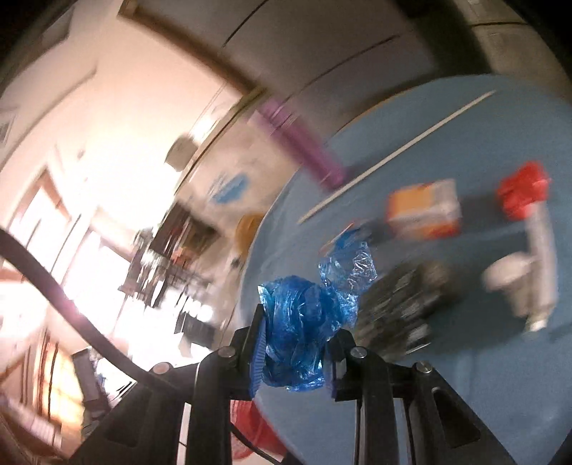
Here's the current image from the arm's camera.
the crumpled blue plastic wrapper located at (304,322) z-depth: 3.9 inches.
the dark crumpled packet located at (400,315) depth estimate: 7.1 inches.
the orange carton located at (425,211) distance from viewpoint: 8.3 inches.
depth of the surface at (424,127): 13.2 inches.
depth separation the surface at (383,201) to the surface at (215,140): 27.1 inches.
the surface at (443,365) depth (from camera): 6.0 inches.
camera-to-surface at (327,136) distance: 31.2 inches.
